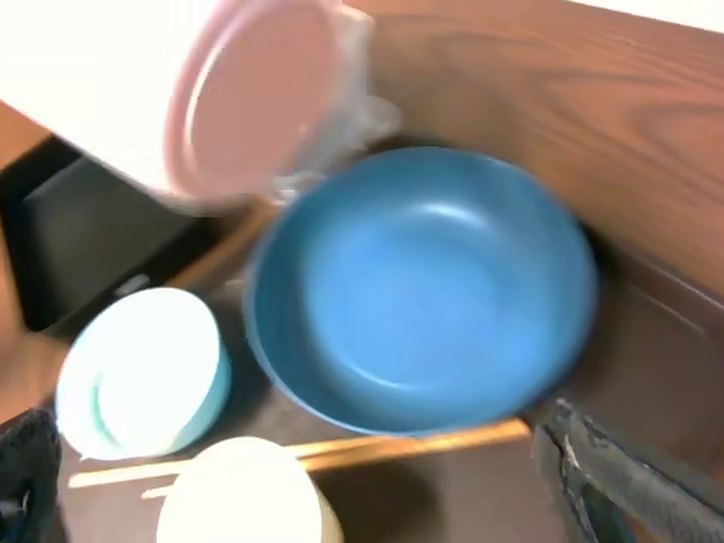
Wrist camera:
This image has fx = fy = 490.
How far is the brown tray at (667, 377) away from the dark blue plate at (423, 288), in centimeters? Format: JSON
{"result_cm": 14.3}
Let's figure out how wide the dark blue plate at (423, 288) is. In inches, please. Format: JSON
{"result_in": 7.9}
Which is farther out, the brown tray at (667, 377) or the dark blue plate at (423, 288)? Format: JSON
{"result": "dark blue plate"}
